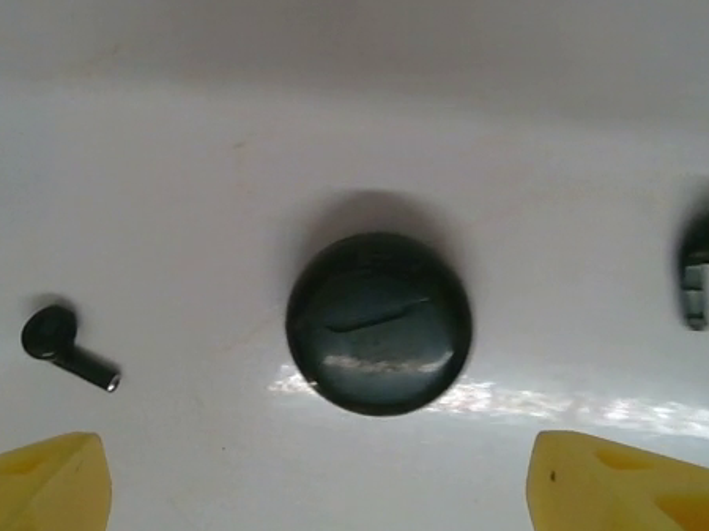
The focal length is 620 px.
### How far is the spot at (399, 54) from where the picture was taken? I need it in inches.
6.1 inches

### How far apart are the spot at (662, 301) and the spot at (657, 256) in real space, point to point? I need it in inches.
0.5 inches

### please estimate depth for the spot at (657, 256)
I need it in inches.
6.5 inches

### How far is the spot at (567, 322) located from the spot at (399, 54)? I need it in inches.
3.3 inches

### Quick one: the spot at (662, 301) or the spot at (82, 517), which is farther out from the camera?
the spot at (662, 301)

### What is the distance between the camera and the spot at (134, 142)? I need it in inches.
6.6 inches

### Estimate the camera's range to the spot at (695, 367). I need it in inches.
6.8 inches

